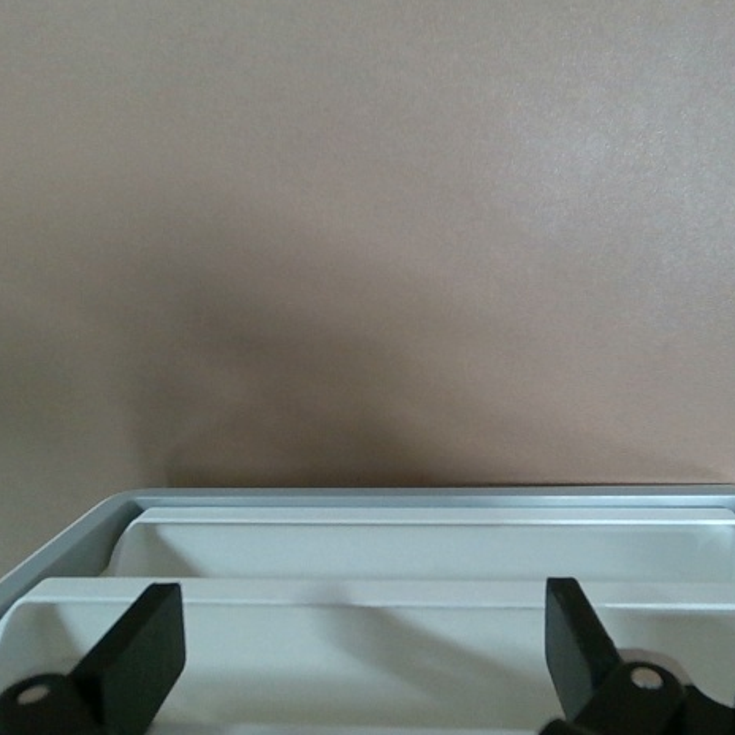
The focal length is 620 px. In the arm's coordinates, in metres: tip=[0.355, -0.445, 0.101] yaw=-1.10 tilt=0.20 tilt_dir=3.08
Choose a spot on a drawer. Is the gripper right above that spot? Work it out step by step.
Drawer: pixel (436, 618)
Where the gripper would land: (408, 441)
Gap right in the picture ≈ 0.018 m
Gap up in the picture ≈ -0.016 m
Picture right, in the arm's axes = (cos(yaw), sin(yaw)) = (cos(-1.10), sin(-1.10)) = (0.454, -0.891)
Picture up, in the arm's axes = (-sin(yaw), cos(yaw)) = (0.891, 0.454)
Move = gap right * picture right + gap up * picture up = 0.018 * (0.454, -0.891) + (-0.016) * (0.891, 0.454) = (-0.006, -0.023) m
Target = tip + move = (0.355, -0.445) + (-0.006, -0.023) = (0.349, -0.468) m
Length of the move = sqrt((-0.006)^2 + (-0.023)^2) = 0.024 m
Lined up (within 0.02 m)? 0.024 >= 0.02, so no
